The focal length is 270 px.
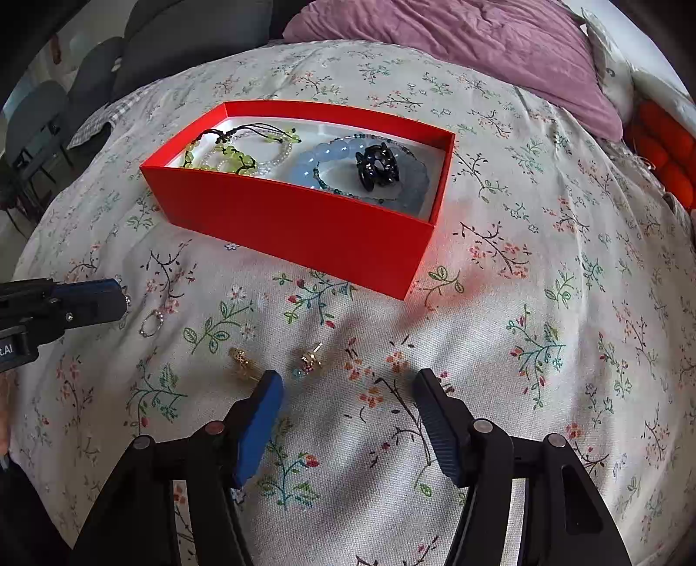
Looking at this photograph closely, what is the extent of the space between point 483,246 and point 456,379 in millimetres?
90

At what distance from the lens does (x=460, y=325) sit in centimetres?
12.6

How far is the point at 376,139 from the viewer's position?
14.0 cm

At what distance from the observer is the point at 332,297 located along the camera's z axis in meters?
0.136

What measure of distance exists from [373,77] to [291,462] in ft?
1.245

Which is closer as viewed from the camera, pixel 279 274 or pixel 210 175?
pixel 210 175

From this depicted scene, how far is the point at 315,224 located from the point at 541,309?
13.6cm

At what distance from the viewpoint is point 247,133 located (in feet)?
0.509

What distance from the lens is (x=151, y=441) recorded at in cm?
6.0

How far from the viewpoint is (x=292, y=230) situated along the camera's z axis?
0.121m

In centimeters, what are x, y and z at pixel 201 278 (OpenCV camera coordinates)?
(-8.7, -1.6, 14.0)

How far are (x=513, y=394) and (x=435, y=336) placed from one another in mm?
53

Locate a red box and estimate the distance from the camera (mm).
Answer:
(305, 227), 116 mm

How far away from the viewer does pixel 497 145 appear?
20.6 cm

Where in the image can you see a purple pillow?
(457, 44)

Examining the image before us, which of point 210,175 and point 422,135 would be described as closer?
point 210,175

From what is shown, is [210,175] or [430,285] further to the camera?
[430,285]

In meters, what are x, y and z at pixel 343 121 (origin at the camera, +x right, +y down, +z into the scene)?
(-0.004, -0.121, 0.147)

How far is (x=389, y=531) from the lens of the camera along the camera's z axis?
8.2cm
